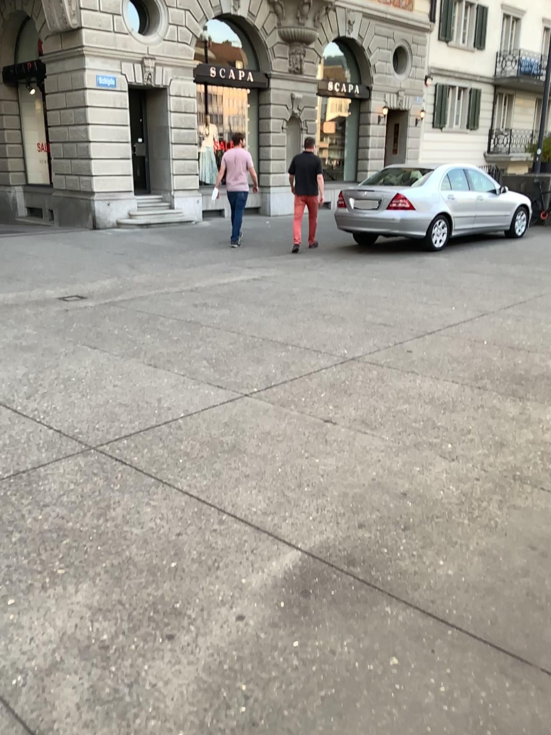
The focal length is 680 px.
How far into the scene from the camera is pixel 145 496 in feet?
9.78

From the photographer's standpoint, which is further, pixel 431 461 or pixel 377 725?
pixel 431 461

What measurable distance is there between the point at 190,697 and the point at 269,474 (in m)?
1.41

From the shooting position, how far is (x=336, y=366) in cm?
488

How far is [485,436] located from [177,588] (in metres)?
1.99

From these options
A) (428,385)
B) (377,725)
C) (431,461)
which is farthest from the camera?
(428,385)

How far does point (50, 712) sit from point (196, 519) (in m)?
1.06

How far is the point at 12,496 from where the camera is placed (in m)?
2.99

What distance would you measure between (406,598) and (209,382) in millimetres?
2514

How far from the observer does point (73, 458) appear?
3361 millimetres

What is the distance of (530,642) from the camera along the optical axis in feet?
6.79

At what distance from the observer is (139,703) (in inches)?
72.6

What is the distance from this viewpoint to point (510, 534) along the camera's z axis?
266 cm

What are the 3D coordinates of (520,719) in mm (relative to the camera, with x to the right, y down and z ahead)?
(649, 930, 1782)

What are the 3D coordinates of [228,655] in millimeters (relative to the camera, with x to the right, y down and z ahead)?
(-141, 864, 2019)

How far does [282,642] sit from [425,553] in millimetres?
736

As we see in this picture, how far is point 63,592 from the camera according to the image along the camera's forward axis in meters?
2.32

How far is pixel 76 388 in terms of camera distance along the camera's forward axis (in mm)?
4403

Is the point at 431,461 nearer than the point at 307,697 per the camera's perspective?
No

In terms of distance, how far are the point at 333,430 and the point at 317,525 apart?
1043mm

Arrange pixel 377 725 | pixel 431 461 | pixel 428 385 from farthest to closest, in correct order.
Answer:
pixel 428 385 → pixel 431 461 → pixel 377 725

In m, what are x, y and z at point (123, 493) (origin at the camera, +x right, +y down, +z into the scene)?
(-0.68, 0.56, 3.01)
